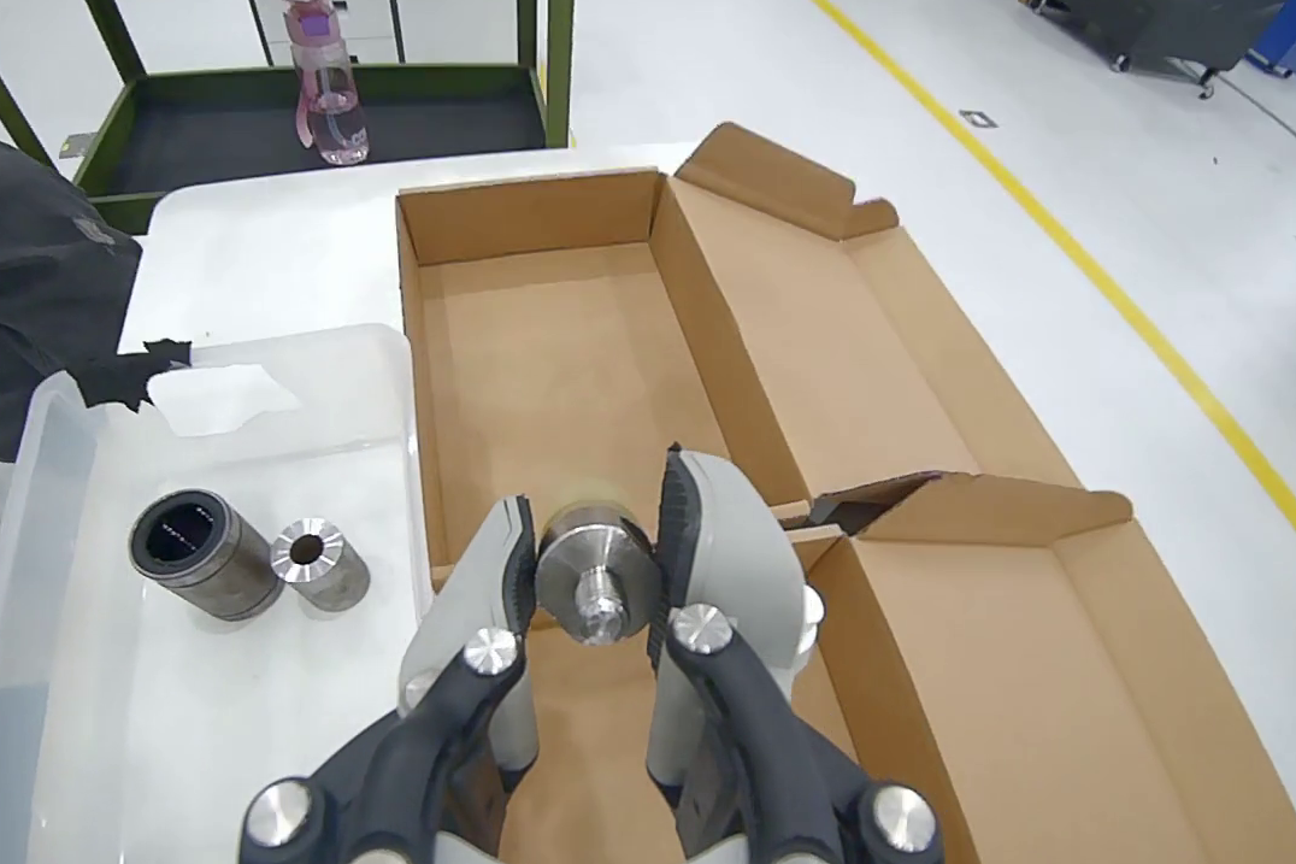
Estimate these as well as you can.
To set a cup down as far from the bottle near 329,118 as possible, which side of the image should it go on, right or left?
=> right
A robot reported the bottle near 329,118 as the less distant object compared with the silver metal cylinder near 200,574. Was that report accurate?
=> no
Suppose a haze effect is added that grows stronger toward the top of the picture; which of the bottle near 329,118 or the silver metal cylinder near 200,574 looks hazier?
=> the bottle
